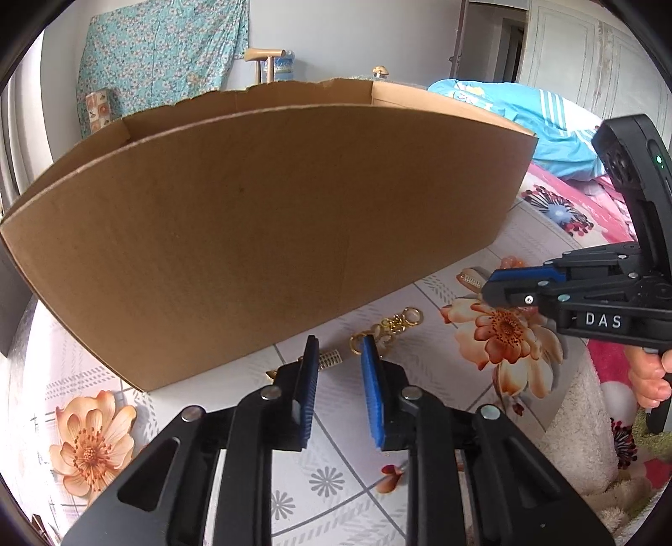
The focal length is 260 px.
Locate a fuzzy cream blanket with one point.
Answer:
(588,420)

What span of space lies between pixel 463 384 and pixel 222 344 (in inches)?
4.93

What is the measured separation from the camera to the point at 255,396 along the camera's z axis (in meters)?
0.074

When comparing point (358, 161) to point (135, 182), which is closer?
point (135, 182)

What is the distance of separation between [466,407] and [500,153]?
14.1cm

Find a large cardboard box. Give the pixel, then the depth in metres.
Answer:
(261, 234), 0.078 metres

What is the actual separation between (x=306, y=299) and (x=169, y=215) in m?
0.073

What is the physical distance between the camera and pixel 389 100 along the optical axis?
0.791ft

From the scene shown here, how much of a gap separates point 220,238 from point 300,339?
0.080 metres

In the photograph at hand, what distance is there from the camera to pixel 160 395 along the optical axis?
104 millimetres

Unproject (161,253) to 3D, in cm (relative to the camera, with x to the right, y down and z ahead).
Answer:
(-5.0, -0.9, 6.2)

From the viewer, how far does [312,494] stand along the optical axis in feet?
0.272

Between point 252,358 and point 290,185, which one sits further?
point 252,358

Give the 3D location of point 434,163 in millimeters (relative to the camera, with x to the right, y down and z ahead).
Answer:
(41, -49, 92)

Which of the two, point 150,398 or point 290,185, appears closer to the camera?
point 290,185

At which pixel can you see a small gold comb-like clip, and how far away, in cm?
(330, 358), 12.9 cm

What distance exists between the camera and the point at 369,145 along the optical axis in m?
0.072

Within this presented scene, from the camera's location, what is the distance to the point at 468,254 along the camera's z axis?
7.55 inches

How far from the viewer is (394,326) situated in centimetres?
14.5

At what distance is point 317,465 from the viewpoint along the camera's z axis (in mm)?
92
